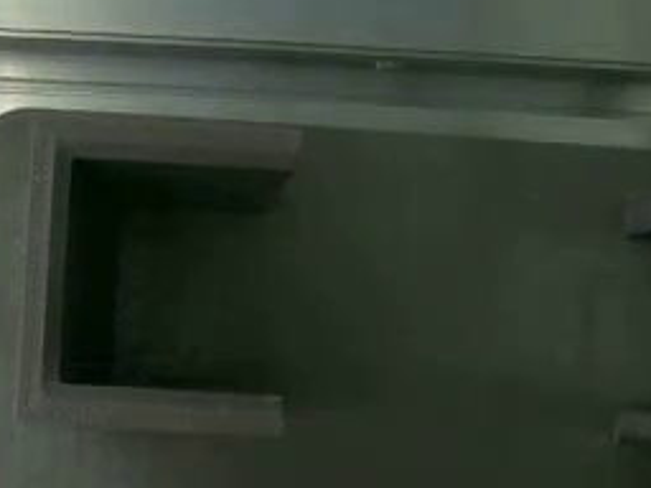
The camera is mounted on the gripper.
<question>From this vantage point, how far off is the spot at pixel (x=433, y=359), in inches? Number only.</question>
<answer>6.5</answer>
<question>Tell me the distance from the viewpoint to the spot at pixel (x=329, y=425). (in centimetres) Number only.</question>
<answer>16.2</answer>
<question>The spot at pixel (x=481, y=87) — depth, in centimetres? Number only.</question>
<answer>18.0</answer>
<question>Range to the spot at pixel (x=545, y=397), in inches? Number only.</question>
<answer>6.7</answer>
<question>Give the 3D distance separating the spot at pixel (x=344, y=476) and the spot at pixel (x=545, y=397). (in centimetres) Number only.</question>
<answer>3.5</answer>
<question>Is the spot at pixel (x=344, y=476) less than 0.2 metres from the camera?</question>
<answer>Yes</answer>
